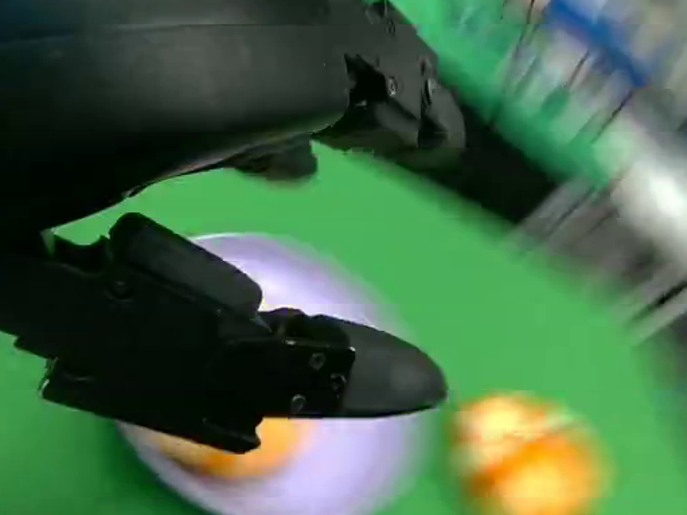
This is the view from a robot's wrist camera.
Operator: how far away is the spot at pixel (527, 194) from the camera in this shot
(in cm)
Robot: The spot at pixel (527, 194) sits about 94.7 centimetres away.
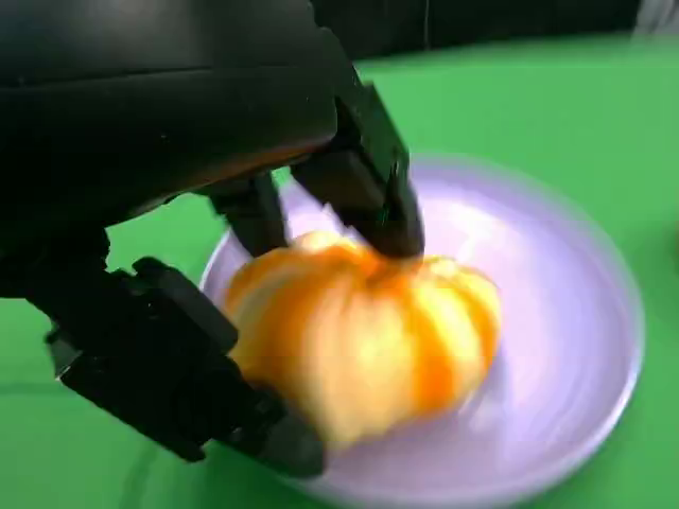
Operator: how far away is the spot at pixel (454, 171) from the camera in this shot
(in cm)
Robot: The spot at pixel (454, 171) sits about 27.3 centimetres away.
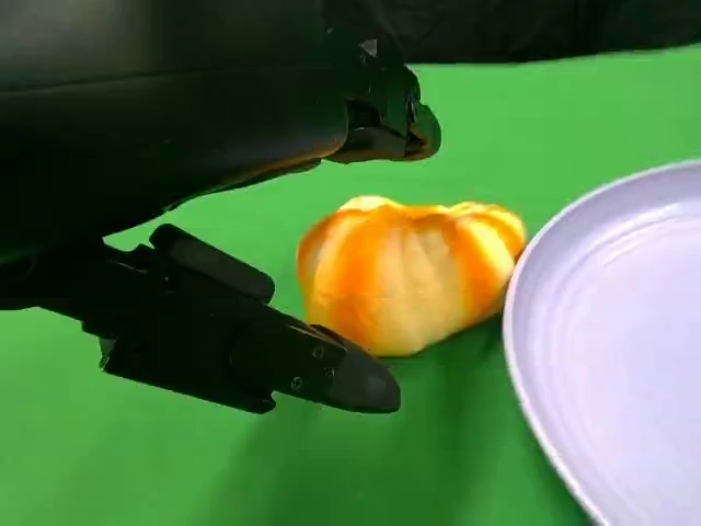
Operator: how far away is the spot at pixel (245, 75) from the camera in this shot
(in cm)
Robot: The spot at pixel (245, 75) sits about 7.1 centimetres away.
